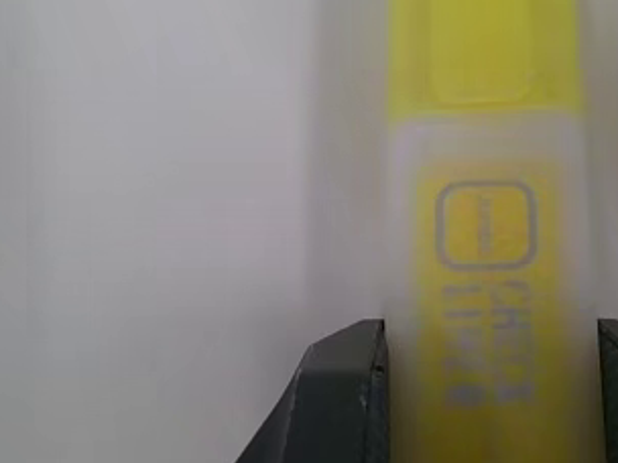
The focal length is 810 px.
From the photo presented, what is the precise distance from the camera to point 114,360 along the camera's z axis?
108 mm

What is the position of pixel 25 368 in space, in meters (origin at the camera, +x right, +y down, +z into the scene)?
(-0.038, 0.019, 0.112)

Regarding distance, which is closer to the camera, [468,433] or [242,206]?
[468,433]

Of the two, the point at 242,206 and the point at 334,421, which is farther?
the point at 242,206

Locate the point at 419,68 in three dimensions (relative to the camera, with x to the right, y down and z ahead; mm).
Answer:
(13, -20, 97)

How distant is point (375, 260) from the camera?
4.21 inches

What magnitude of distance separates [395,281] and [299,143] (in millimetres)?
33

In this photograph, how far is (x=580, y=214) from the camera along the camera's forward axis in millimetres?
89

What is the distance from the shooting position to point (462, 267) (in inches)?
3.48

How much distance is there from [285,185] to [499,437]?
48 mm

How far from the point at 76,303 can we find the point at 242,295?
23 mm

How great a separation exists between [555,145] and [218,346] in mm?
50

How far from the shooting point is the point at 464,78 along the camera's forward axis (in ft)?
0.315

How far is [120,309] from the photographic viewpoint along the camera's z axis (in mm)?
110

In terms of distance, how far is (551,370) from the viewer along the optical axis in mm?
83

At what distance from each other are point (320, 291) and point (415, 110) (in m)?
0.027

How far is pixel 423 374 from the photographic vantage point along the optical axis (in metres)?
0.085

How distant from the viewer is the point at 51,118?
126 mm

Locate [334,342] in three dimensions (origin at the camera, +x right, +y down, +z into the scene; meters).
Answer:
(0.003, 0.012, 0.085)

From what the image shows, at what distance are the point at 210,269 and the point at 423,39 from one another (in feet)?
0.134
